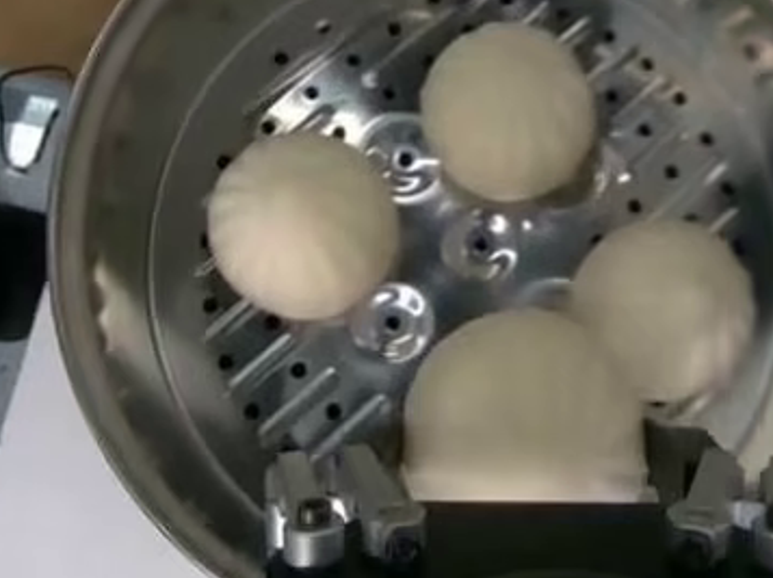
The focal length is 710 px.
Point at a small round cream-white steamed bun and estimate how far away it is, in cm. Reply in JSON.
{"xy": [302, 211], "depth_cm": 27.1}
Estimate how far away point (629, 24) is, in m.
0.33
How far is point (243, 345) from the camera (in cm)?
30.0
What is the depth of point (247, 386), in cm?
29.7
